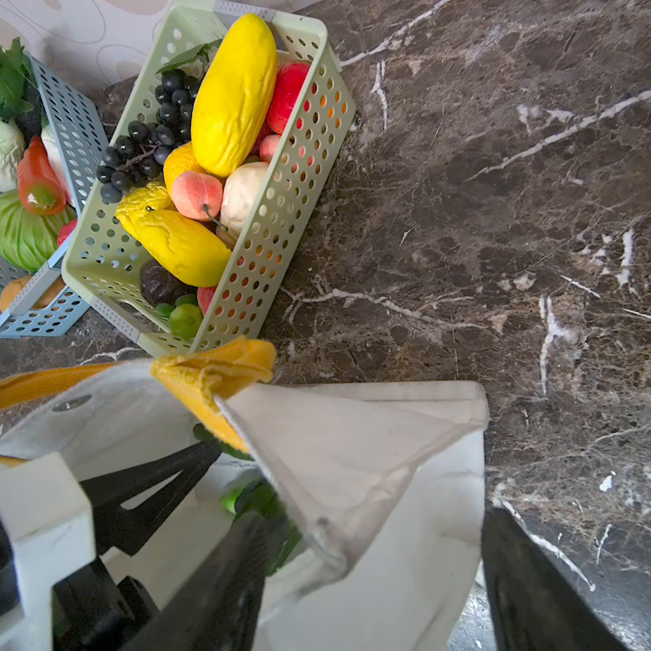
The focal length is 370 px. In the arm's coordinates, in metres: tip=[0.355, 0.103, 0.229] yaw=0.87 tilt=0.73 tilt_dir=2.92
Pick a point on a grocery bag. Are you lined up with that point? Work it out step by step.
Grocery bag: at (395, 496)
Spot straight below the gripper: (473, 434)
Error right in the image ≈ -0.007 m
Error up in the image ≈ -0.003 m
Image right, in the arm's axes = (cos(yaw), sin(yaw)) = (cos(0.87), sin(0.87)) = (0.645, 0.764)
Image up, in the arm's axes = (-sin(yaw), cos(yaw)) = (-0.764, 0.645)
Move = error right * image right + error up * image up = -0.007 * (0.645, 0.764) + (-0.003) * (-0.764, 0.645) = (-0.002, -0.007) m
New position = tip + move = (0.355, 0.103) + (-0.002, -0.007) = (0.353, 0.096) m
Distance to move = sqrt((-0.002)^2 + (-0.007)^2) = 0.007 m
Lined up (within 0.02 m)? 0.007 < 0.02, so yes
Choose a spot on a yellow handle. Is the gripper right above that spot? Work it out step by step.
Yellow handle: at (30, 389)
Spot straight below the gripper: (473, 434)
Error right in the image ≈ -0.245 m
Error up in the image ≈ 0.034 m
Image right, in the arm's axes = (cos(yaw), sin(yaw)) = (cos(0.87), sin(0.87)) = (0.645, 0.764)
Image up, in the arm's axes = (-sin(yaw), cos(yaw)) = (-0.764, 0.645)
Move = error right * image right + error up * image up = -0.245 * (0.645, 0.764) + 0.034 * (-0.764, 0.645) = (-0.184, -0.165) m
New position = tip + move = (0.355, 0.103) + (-0.184, -0.165) = (0.171, -0.062) m
Distance to move = sqrt((-0.184)^2 + (-0.165)^2) = 0.247 m
Lined up (within 0.02 m)? 0.247 >= 0.02, so no
